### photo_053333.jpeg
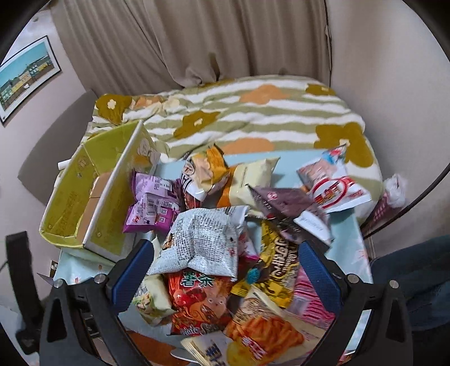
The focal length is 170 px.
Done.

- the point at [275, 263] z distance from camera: 19.6 centimeters.
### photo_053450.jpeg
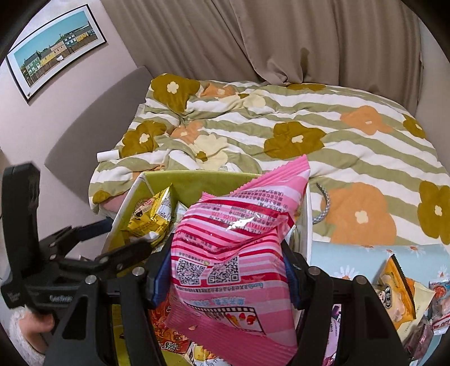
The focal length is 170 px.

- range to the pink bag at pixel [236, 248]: 8.8 centimeters.
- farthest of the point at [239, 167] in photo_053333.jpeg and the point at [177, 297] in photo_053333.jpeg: The point at [239, 167] in photo_053333.jpeg.
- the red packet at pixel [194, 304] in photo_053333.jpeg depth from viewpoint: 17.0 centimeters.
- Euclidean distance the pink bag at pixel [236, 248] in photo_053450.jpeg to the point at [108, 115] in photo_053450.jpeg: 124.1 centimeters.
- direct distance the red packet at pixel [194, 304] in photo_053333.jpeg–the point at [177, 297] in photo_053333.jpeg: 2.2 centimeters.
